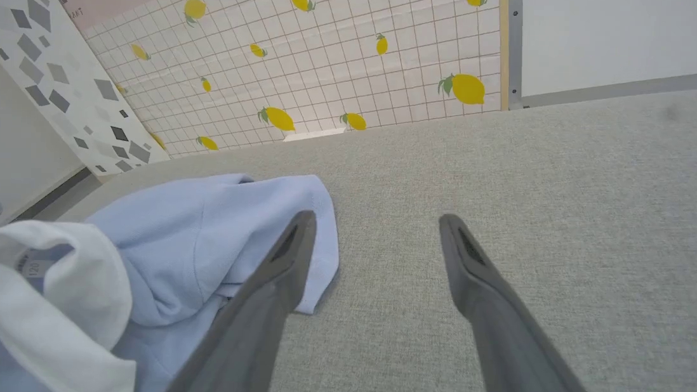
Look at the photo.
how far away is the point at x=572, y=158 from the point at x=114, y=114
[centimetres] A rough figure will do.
149 cm
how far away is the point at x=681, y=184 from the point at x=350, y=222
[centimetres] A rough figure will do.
24 cm
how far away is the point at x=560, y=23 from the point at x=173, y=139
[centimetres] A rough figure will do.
135 cm
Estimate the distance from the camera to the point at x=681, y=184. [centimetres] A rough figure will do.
19 cm
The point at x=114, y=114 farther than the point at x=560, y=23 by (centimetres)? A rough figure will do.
45 cm
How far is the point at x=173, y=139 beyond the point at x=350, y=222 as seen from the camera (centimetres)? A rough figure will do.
98 cm
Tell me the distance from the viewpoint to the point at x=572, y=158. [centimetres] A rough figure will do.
24 cm
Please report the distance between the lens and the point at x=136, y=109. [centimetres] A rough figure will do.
119 cm
